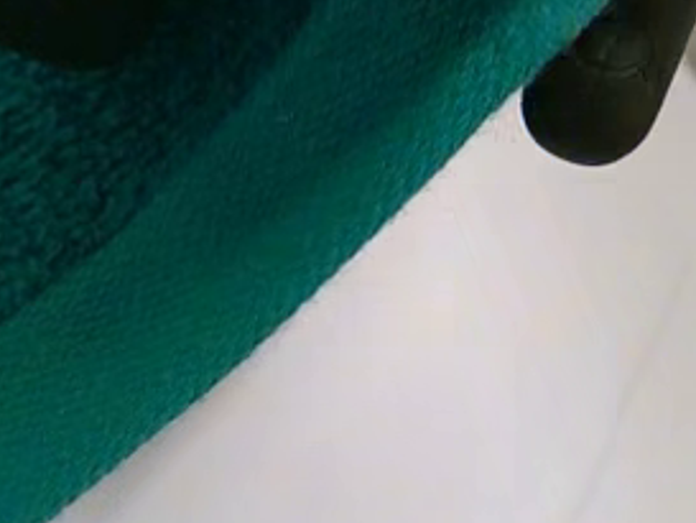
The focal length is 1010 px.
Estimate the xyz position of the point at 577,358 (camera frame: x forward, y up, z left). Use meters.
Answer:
(0.385, -0.035, -0.084)

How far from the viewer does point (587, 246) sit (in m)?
0.431

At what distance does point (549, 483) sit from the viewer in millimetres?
342

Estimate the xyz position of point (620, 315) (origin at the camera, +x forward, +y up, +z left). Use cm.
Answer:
(42.7, -2.1, -11.2)

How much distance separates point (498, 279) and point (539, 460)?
6.5cm

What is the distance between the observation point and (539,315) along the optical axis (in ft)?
1.240

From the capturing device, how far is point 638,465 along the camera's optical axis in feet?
1.277

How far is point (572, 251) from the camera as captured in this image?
1.374 feet

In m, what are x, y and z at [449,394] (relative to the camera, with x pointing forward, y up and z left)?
(0.320, -0.040, -0.031)

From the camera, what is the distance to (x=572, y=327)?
39.1 centimetres

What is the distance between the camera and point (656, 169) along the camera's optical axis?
53.0 centimetres

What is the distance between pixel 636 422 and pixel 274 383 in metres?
0.183

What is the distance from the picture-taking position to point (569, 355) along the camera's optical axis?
0.382 metres

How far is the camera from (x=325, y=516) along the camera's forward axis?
267mm
